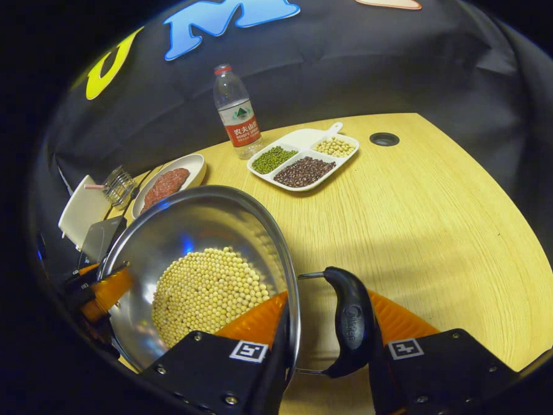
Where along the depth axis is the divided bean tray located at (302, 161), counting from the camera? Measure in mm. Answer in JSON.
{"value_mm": 294}
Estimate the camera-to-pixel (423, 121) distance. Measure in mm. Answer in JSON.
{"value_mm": 305}
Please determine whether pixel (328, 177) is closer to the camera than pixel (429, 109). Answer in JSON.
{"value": true}
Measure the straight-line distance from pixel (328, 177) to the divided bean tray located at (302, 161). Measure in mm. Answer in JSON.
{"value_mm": 55}
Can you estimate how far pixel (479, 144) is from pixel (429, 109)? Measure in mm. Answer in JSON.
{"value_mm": 178}
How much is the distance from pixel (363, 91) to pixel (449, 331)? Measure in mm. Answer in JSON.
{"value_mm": 487}
